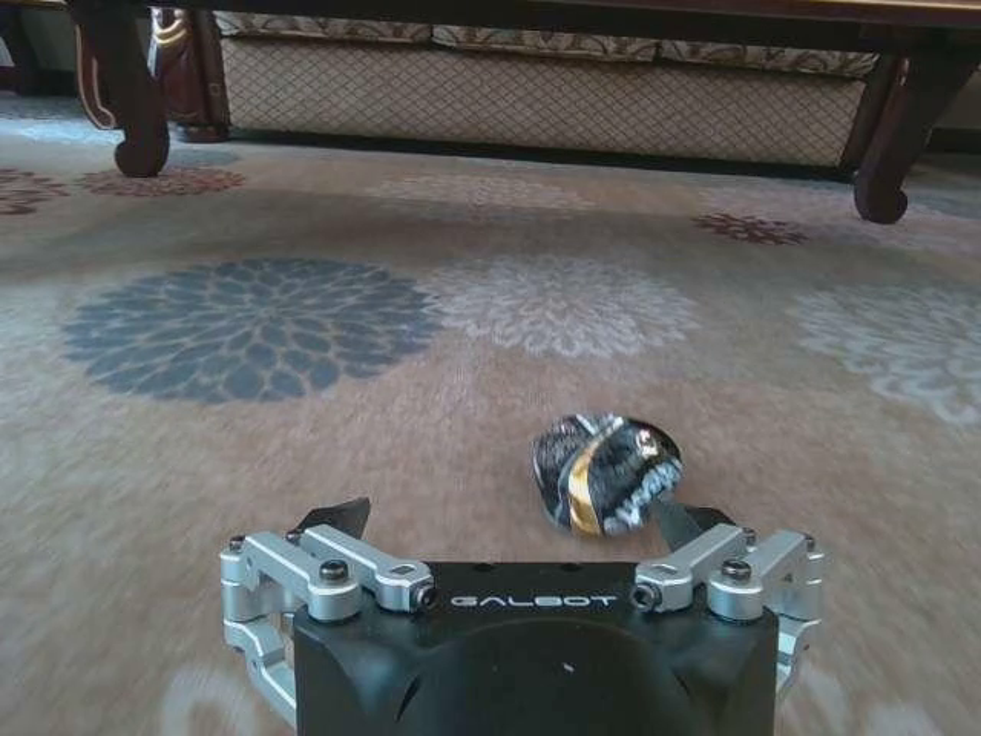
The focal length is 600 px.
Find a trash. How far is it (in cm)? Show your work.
Pixel: (604, 474)
Edges: (534, 475), (681, 475)
Apparent size = 681 - 534 = 147 px
Actual size ≈ 9.1 cm
Depth = focal length × actual size / apparent size = 600 × 9.1 / 147 = 37.1 cm
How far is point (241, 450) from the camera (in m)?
0.429
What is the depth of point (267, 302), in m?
0.667
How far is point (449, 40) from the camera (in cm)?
147.4
